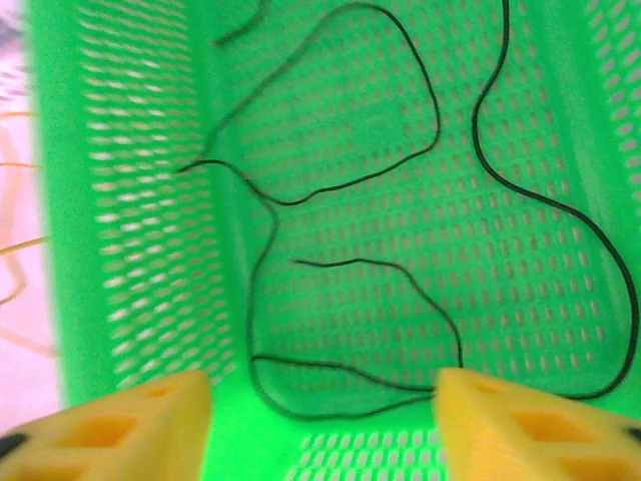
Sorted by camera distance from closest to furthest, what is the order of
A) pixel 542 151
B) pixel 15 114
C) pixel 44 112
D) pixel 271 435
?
pixel 44 112
pixel 542 151
pixel 271 435
pixel 15 114

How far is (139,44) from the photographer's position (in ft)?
0.689

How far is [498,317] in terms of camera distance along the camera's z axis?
194 millimetres

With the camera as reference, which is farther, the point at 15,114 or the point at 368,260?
the point at 15,114

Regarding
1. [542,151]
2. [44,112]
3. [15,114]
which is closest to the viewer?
[44,112]

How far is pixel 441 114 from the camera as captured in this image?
8.12 inches

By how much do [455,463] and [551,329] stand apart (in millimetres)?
133

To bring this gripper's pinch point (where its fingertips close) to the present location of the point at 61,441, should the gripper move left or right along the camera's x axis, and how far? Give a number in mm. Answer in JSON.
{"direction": "left", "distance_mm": 43}

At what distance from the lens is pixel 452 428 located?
0.083 metres

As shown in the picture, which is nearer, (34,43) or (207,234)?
(34,43)

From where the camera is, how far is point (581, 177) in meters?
0.183

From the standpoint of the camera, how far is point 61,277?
16.1 cm

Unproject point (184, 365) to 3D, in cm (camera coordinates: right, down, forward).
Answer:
(-6.5, 6.1, 19.5)

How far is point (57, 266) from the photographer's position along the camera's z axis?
162 mm

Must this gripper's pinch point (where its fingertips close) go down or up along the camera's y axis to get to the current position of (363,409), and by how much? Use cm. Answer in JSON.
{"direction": "down", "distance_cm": 5.5}

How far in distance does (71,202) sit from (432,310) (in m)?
0.177

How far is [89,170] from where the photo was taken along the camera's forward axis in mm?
173

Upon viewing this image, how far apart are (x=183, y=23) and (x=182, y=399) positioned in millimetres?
239

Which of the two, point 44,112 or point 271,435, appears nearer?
point 44,112

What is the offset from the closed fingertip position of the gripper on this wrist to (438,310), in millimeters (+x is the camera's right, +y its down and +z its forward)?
(62, 0, 110)

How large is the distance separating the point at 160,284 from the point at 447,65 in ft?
0.607

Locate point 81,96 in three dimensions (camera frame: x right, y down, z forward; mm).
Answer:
(-106, -66, 177)

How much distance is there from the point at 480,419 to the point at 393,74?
0.192m

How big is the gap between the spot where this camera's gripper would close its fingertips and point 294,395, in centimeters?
14.5

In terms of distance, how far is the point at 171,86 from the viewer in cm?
22.4

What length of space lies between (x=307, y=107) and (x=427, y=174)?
0.080 meters

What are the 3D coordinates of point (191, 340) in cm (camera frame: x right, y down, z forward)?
(-6.4, 5.0, 20.2)
